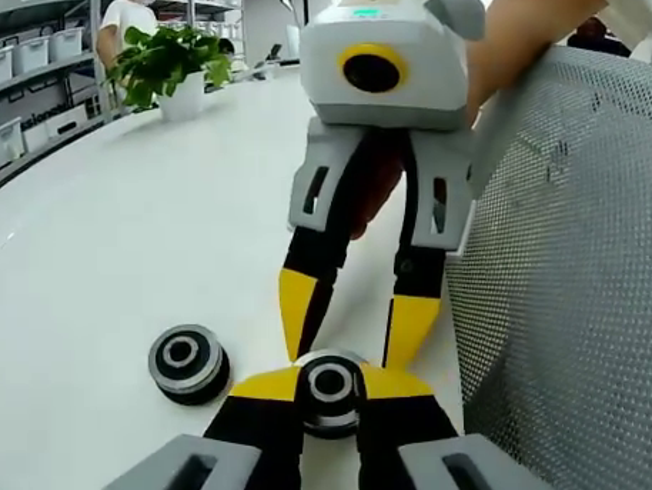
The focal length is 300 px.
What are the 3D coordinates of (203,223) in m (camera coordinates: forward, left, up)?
(0.270, 0.117, 0.019)

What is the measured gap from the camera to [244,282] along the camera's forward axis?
20.4 centimetres

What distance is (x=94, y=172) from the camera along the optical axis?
451mm

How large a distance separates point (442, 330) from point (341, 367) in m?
0.07

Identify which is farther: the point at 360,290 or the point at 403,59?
the point at 360,290

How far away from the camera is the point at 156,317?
6.96 inches

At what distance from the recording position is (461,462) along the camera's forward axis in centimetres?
5.0

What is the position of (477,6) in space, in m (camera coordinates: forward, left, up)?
(0.084, -0.062, 0.099)

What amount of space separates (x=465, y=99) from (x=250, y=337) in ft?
0.55

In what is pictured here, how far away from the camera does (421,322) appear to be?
127 mm

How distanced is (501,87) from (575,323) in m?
0.20

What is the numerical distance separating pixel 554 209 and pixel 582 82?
0.10 meters

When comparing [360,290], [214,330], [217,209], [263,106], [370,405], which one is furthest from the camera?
[263,106]

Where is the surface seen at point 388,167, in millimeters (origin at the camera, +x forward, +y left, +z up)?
(175, -38, 46)

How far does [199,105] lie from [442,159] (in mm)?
812

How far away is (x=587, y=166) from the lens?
0.13 meters

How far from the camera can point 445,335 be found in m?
0.16

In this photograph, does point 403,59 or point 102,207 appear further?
point 102,207

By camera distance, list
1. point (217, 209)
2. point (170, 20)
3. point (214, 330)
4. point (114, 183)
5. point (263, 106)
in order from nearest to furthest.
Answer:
point (214, 330) < point (217, 209) < point (114, 183) < point (263, 106) < point (170, 20)

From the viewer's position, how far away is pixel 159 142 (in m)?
0.56

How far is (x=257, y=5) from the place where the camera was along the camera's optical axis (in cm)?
383.3

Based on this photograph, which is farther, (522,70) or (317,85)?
(522,70)
